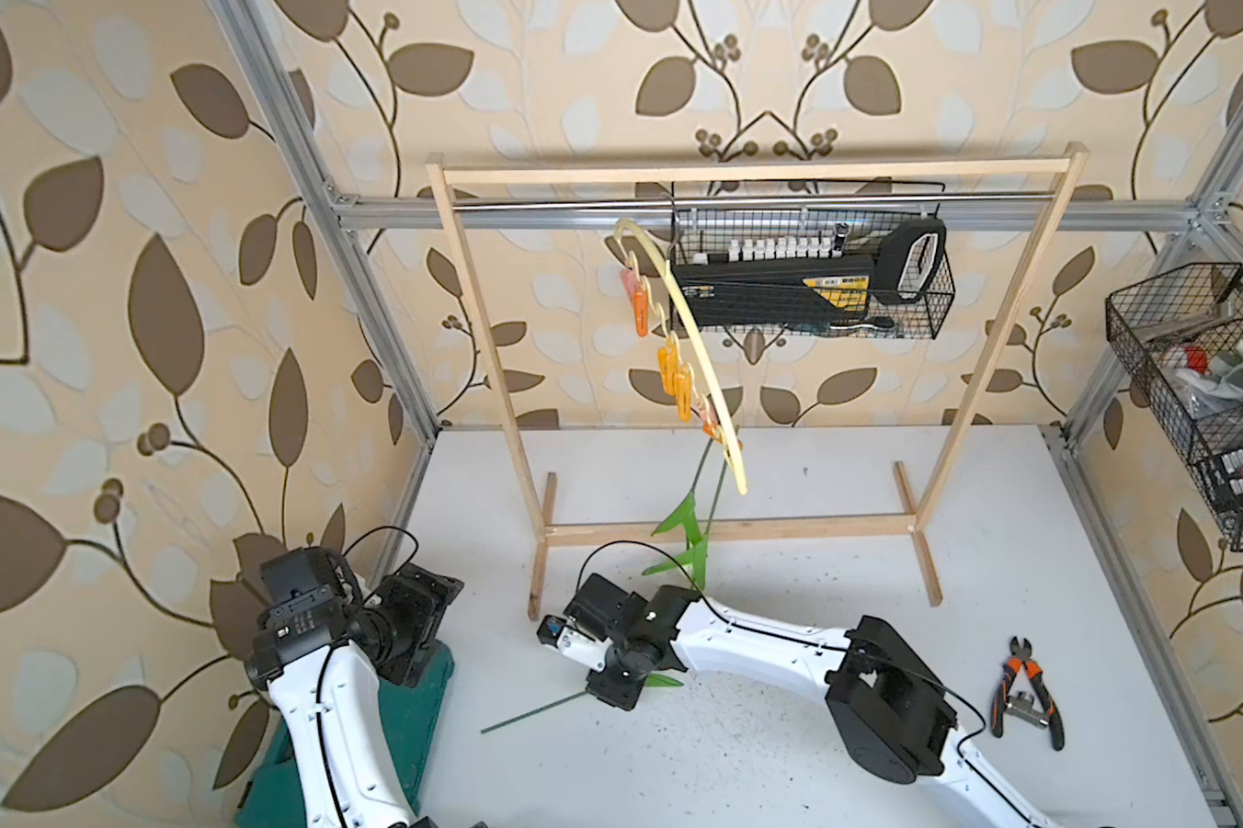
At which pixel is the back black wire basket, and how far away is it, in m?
(805, 259), 0.851 m
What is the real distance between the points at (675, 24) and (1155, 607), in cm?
106.1
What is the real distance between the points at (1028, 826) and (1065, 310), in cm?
79.0
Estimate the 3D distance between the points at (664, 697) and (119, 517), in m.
0.616
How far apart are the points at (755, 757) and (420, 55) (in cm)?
95.2
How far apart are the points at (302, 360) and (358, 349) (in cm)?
17.7
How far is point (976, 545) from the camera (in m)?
1.076
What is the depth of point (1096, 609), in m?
1.001
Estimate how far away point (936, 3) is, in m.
0.759
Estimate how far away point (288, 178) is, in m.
0.881
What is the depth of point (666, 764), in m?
0.861
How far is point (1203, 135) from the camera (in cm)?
86.6
